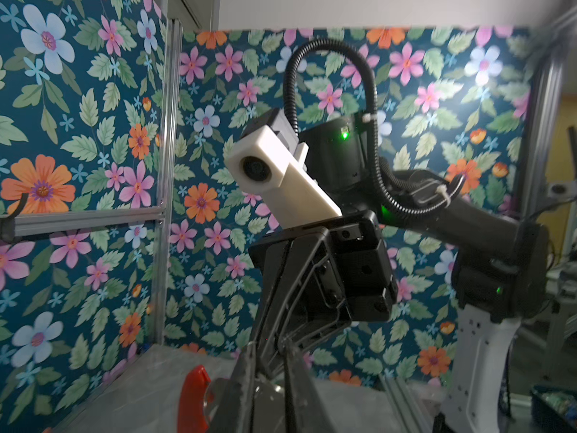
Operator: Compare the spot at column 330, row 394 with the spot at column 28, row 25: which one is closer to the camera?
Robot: spot at column 28, row 25
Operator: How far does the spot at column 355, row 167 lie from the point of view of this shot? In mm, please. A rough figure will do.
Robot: 240
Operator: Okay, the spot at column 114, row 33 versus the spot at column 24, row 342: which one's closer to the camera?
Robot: spot at column 24, row 342
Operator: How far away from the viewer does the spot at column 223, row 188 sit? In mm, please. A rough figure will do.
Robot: 757
